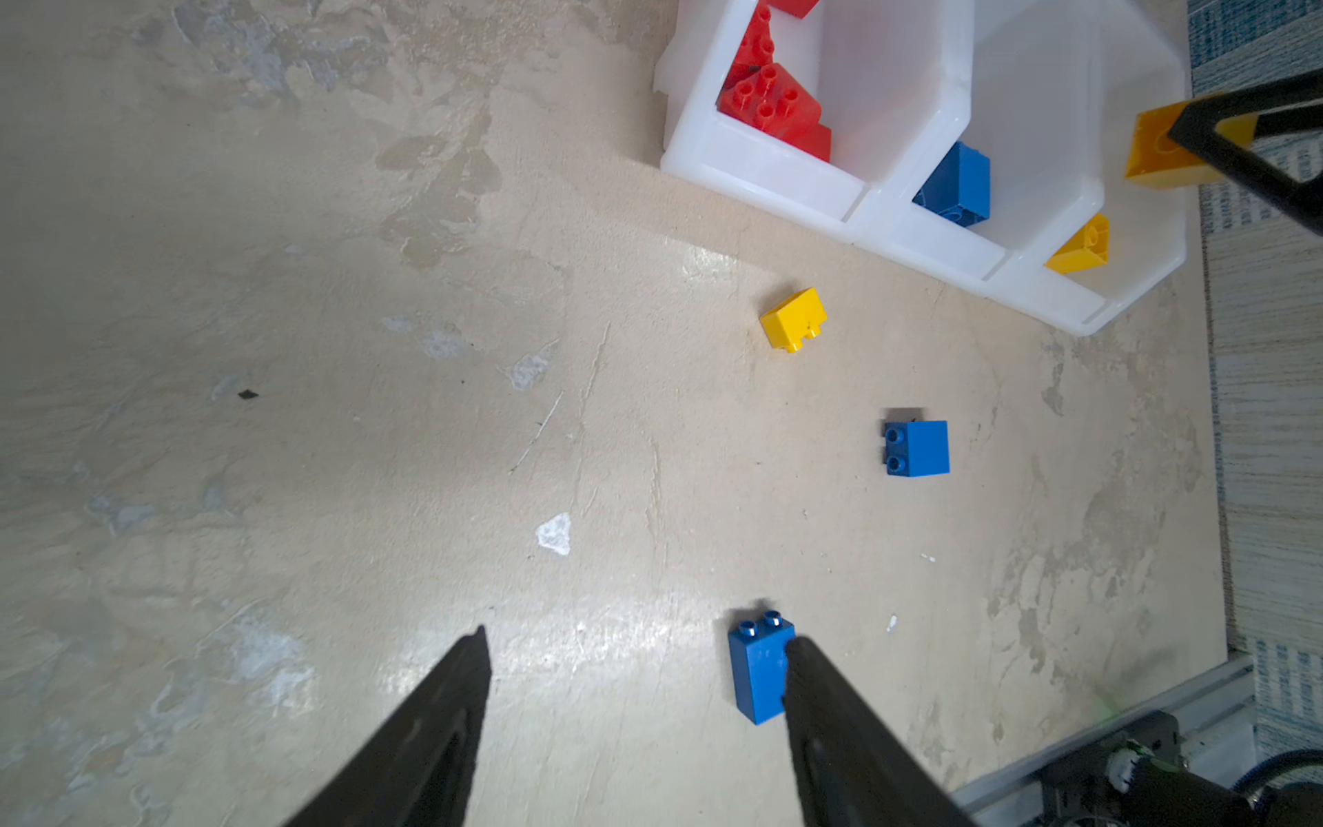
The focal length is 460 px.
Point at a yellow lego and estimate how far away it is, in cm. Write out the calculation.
Pixel: (792, 322)
Edges: (769, 340), (822, 305)
Apparent size = sqrt((822 - 769)**2 + (340 - 305)**2) = 64 px
True size ~ 3.6 cm
Depth = focal length * true size / apparent size = 460 * 3.6 / 64 = 25.9 cm
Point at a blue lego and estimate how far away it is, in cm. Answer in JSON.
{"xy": [760, 664], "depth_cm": 23.2}
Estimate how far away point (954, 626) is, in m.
0.315
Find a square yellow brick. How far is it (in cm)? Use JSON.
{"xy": [1082, 253], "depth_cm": 32.9}
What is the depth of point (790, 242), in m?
0.274
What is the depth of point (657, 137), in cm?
24.2
